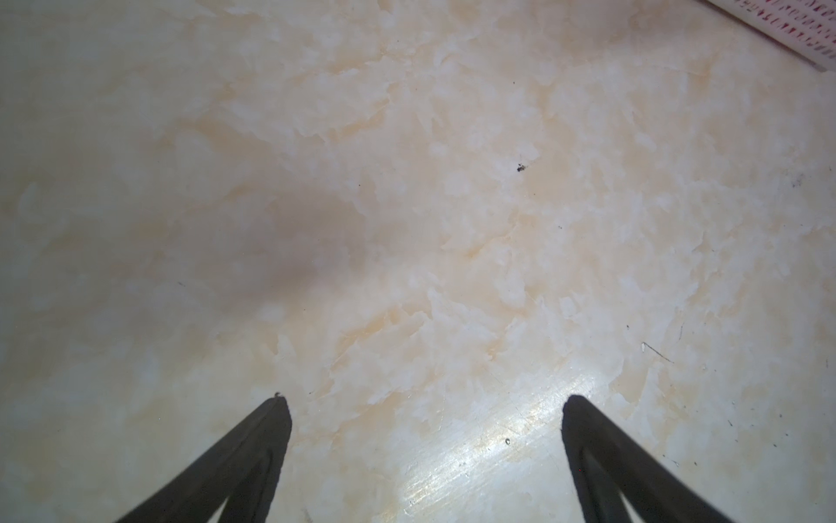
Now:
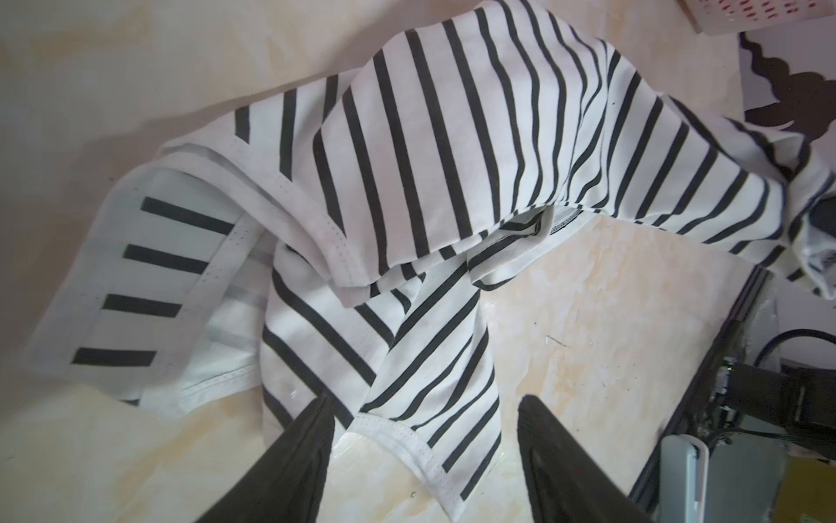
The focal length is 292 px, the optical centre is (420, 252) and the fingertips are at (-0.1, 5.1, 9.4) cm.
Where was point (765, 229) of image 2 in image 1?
out of view
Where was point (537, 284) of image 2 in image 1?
[626, 289]
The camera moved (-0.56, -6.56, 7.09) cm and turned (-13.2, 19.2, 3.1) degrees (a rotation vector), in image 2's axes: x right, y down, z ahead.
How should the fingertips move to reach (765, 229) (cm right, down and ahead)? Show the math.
In image 1: out of view, so can't triangulate
Depth ~ 18.9 cm
Right of the camera ~ 22.5 cm
Down from the camera ~ -1.4 cm
Offset = (right, down, depth) - fingertips = (22.5, -1.4, 18.9) - (-0.1, 5.1, 9.4) = (22.6, -6.5, 9.5) cm
Would closing now pinch that exact spot? no
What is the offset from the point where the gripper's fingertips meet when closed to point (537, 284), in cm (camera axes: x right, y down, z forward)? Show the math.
In image 1: (626, 289)
Lens distortion: small
With the camera's turn undone = (626, 289) rotated by (13.2, -19.2, -3.1) degrees = (503, 213)
Shift in y = 213 - 284 = -71 px
Pixels from centre = 213 - 252 = -39 px
Depth = (focal length * move down - pixels from centre * move ahead) / shift = (292 * (-6.56) - (-39) * 7.09) / (-71) = (-1915.52 - (-276.51)) / (-71) = -1639.01 / (-71) = 23.1 cm
Right of the camera ~ 9.2 cm
Down from the camera ~ 2.3 cm
Offset = (right, down, depth) - fingertips = (9.2, 2.3, 23.1) - (-0.1, 5.1, 9.4) = (9.3, -2.8, 13.7) cm
Would closing now pinch that exact spot? no
